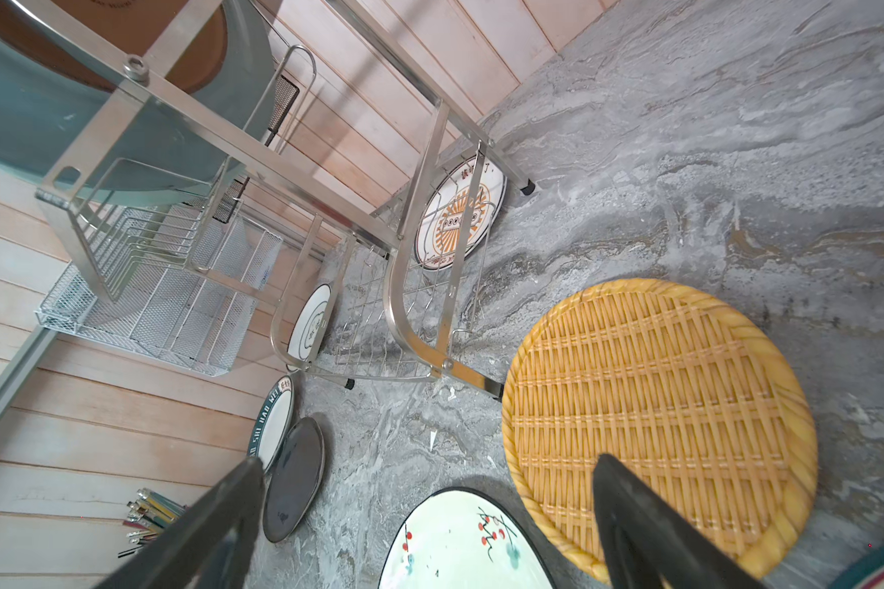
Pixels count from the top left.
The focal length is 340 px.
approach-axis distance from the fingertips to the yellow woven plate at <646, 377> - 11 cm
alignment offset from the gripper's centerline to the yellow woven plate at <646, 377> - 15 cm to the right and 7 cm down
